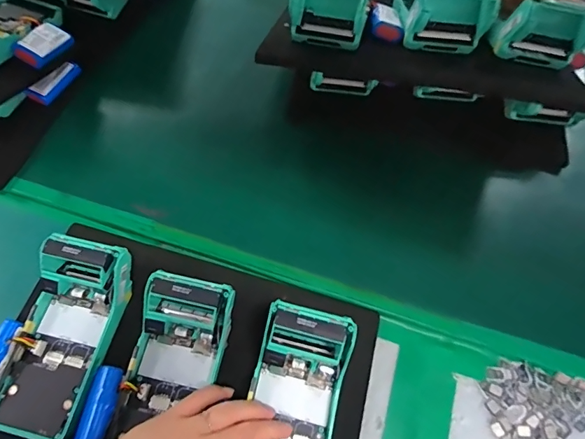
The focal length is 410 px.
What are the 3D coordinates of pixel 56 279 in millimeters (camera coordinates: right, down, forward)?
(-218, 56, 360)

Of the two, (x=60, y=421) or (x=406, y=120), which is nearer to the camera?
(x=60, y=421)

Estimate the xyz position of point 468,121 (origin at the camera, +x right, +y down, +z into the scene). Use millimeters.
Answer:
(221, -124, 532)

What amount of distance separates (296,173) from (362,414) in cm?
28.9

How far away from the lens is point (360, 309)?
16.88 inches

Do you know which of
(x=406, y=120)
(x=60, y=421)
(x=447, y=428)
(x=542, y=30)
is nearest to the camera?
(x=60, y=421)

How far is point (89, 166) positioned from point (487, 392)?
1.652ft

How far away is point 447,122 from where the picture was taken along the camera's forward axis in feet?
1.744

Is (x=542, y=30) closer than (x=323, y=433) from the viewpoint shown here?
No

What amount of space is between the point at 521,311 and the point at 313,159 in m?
0.289

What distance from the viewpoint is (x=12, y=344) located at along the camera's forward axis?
34.7 cm

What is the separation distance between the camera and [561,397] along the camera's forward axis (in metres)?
0.404

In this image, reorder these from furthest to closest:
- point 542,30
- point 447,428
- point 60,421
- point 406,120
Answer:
point 406,120
point 542,30
point 447,428
point 60,421

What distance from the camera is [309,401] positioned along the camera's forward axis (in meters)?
0.366

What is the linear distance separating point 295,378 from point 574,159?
0.446 metres

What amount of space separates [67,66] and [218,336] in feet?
1.302

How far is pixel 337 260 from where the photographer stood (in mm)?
506

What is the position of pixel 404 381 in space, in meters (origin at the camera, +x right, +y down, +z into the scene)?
(0.108, 0.159, 0.406)

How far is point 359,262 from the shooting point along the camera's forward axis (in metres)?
0.505

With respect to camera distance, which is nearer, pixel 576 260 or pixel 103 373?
pixel 103 373

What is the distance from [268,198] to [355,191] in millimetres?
111

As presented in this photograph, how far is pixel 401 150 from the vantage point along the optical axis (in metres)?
0.533

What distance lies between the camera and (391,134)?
534mm
